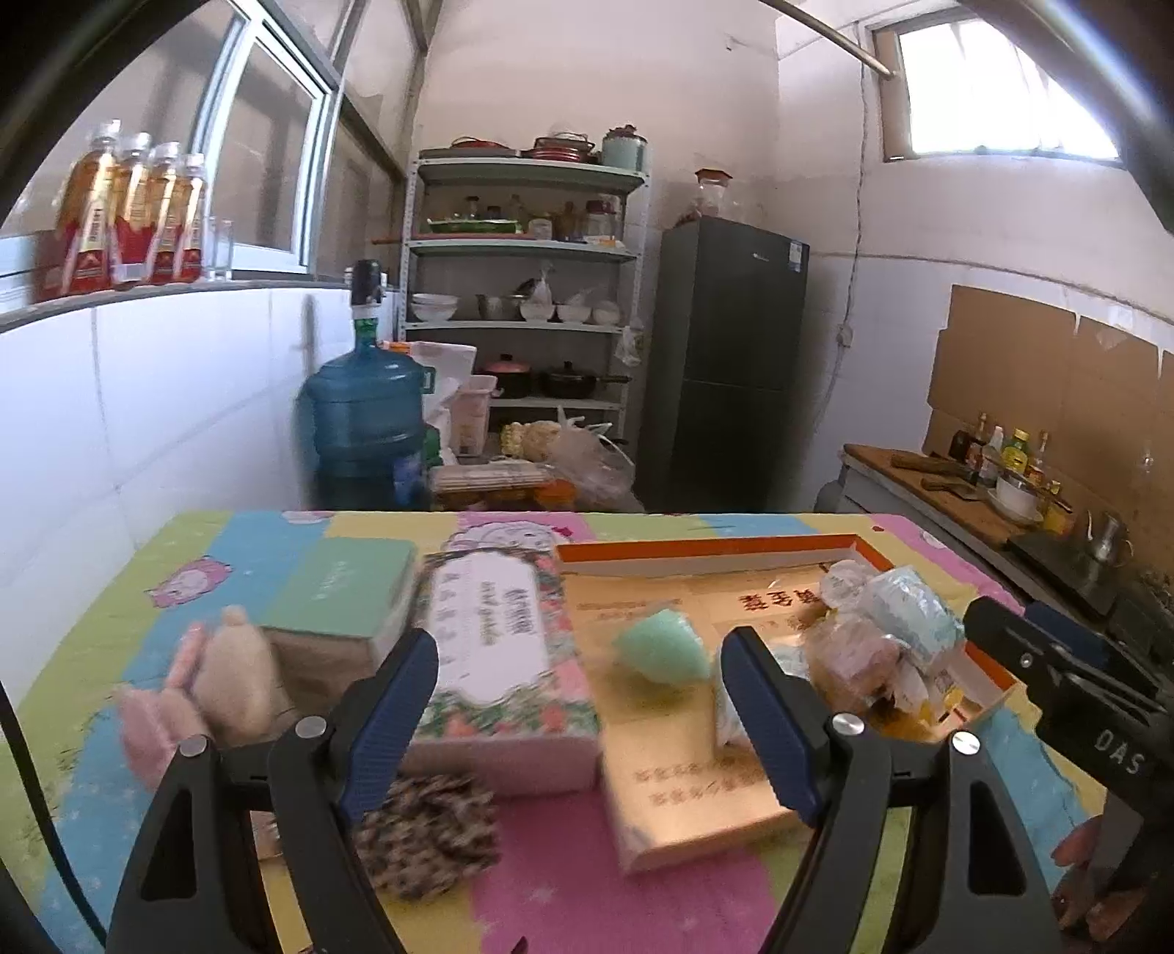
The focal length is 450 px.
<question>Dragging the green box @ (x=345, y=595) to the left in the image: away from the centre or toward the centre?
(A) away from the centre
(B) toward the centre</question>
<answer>(A)</answer>
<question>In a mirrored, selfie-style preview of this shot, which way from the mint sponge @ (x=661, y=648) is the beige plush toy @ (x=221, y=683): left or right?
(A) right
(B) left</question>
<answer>(A)</answer>
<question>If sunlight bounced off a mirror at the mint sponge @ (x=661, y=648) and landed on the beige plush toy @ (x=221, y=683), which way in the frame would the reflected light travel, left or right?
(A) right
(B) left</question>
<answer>(B)</answer>
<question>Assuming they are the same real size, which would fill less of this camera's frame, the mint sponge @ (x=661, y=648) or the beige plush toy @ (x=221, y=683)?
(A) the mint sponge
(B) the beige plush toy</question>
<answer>(A)</answer>
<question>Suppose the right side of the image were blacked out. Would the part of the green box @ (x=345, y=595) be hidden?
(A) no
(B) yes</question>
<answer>(A)</answer>
